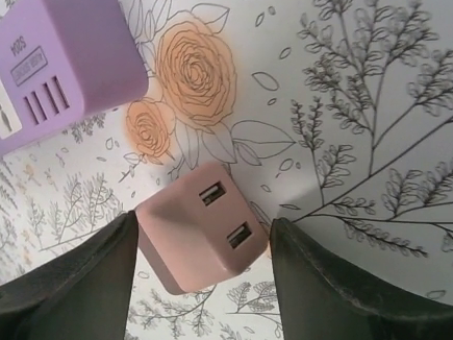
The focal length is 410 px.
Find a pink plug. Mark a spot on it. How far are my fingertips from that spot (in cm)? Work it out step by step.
Where the fingertips would meet: pixel (203, 225), depth: about 14.9 cm
Pink plug: pixel (196, 242), depth: about 14.4 cm
Ahead = object depth - fingertip depth = 14.4 - 14.9 = -0.5 cm
Right of the fingertips: about -0.2 cm
Down from the fingertips: about 0.5 cm
Distance = sqrt(ahead^2 + right^2 + down^2) = sqrt((-0.5)^2 + (-0.2)^2 + 0.5^2) = 0.7 cm
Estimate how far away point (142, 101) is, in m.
0.174
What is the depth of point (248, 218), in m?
0.152
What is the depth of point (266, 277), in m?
0.169
